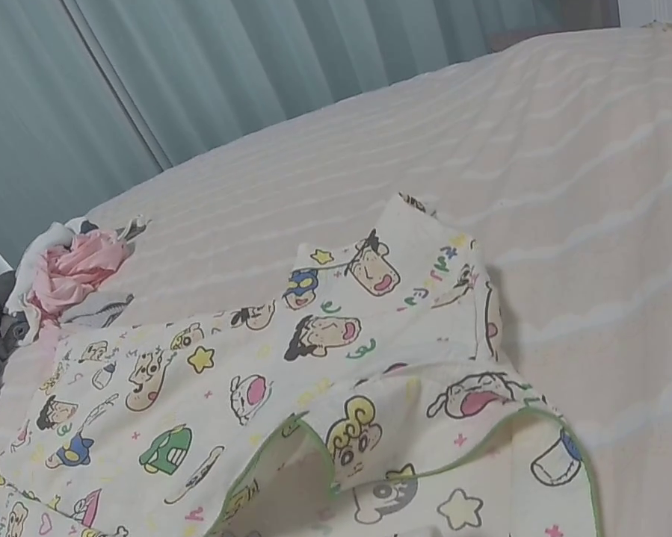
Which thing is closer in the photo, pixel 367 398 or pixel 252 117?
pixel 367 398

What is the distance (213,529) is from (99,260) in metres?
0.67

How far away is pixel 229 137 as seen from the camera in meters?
1.59

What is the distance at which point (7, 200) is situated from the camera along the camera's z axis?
1859 millimetres

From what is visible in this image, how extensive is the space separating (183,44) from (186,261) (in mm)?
1228

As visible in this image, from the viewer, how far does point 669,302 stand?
0.18 metres

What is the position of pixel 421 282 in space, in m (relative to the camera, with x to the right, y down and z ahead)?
(0.063, 0.009, 0.287)

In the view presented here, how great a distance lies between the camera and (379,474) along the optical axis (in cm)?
19.5

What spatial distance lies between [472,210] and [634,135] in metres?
0.16

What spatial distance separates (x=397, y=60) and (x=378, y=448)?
145.3cm

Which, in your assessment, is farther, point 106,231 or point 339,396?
point 106,231

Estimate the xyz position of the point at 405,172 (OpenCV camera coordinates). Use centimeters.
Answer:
(9.0, -12.8, 51.8)

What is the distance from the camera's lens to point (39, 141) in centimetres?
165.0

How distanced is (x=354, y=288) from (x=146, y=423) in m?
0.22

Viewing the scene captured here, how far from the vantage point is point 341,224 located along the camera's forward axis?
464 millimetres

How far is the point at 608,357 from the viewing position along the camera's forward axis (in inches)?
7.32

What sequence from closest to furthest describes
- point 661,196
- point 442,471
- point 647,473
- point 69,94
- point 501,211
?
point 647,473
point 442,471
point 661,196
point 501,211
point 69,94

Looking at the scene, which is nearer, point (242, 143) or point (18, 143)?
point (242, 143)

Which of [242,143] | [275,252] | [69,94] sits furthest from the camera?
[69,94]

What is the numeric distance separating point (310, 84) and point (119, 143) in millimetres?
891

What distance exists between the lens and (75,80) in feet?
4.84

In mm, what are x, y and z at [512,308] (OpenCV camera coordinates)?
(121, 23, 253)

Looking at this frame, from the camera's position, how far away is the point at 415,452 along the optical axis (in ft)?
0.65
